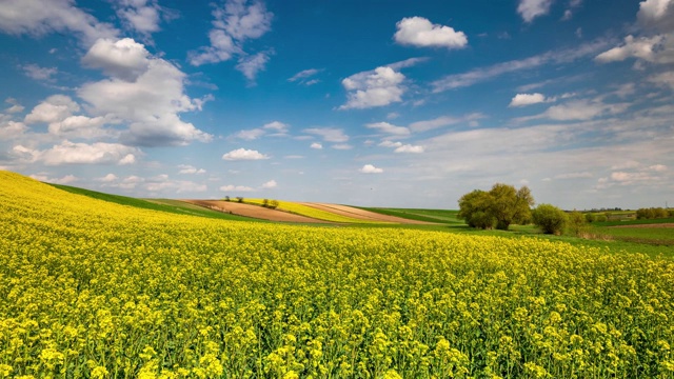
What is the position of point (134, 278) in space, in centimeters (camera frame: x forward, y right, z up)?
(1594, -845, -371)

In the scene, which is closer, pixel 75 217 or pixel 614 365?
pixel 614 365

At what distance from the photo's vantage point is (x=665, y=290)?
17.5 meters

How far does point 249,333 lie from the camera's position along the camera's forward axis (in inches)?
316

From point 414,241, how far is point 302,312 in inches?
725

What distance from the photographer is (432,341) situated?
10789 millimetres

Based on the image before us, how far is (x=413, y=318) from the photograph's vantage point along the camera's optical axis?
11.3 meters

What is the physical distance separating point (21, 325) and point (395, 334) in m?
8.95

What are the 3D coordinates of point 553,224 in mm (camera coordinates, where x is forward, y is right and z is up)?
(56812, 32174, -5245)

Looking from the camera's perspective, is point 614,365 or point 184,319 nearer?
point 614,365

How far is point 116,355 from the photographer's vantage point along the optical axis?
857 centimetres

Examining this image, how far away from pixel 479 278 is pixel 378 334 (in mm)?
12659

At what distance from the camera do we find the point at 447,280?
677 inches

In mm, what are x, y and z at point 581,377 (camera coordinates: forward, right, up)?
(9141, 5857, -4496)

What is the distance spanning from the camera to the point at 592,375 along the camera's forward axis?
8.59m

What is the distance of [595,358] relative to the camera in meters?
9.07

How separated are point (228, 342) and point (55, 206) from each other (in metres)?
40.5

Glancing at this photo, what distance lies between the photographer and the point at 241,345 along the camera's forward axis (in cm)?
871

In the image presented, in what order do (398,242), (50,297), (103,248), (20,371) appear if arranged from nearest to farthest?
(20,371), (50,297), (103,248), (398,242)

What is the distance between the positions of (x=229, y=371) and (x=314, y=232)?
28.5 m

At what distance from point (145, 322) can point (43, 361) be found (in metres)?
2.71

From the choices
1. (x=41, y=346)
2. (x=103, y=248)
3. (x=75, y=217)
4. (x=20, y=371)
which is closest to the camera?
(x=20, y=371)

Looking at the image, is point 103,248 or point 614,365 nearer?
point 614,365
